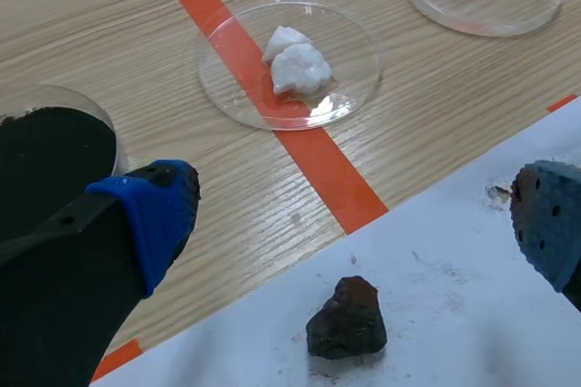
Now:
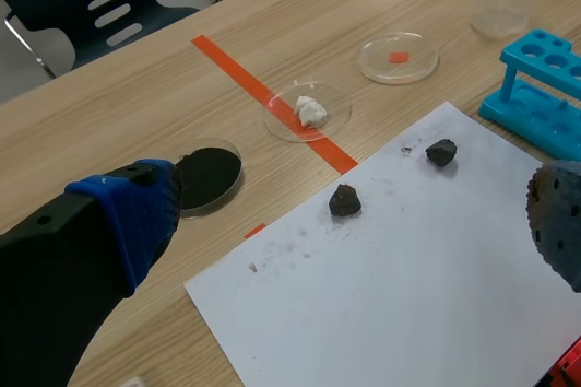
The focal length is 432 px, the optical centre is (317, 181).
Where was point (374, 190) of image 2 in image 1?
[417, 292]
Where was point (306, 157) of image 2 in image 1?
[271, 172]
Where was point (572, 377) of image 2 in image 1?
out of view
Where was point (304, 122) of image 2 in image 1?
[279, 87]
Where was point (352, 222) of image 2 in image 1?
[358, 381]
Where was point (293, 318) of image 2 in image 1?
out of view
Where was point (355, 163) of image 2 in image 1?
[381, 207]
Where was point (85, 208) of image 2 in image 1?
on the gripper
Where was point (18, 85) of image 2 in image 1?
out of view
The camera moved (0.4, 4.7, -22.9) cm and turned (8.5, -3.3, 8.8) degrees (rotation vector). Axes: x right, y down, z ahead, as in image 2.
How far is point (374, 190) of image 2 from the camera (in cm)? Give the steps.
In image 1: (417, 292)
Lens distortion: small
With the camera's turn undone = (417, 292) rotated by (-8.5, 3.3, -8.8) degrees = (471, 346)
Parallax in y = 346 - 190 = 156 px
Pixels from centre = 346 - 181 = 165 px
Depth = (focal length * move down - pixels from centre * move ahead) / parallax = (432 * 4.7 - 165 * (-22.9)) / 156 = (2030.4 - (-3778.5)) / 156 = 5808.9 / 156 = 37.2 cm
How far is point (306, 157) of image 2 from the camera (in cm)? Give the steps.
In image 1: (271, 172)
Lens distortion: small
With the camera's turn undone = (271, 172) rotated by (-8.5, 3.3, -8.8) degrees = (300, 241)
Parallax in y = 241 - 157 = 84 px
Pixels from centre = 241 - 181 = 60 px
Depth = (focal length * move down - pixels from centre * move ahead) / parallax = (432 * 4.7 - 60 * (-22.9)) / 84 = (2030.4 - (-1374)) / 84 = 3404.4 / 84 = 40.5 cm
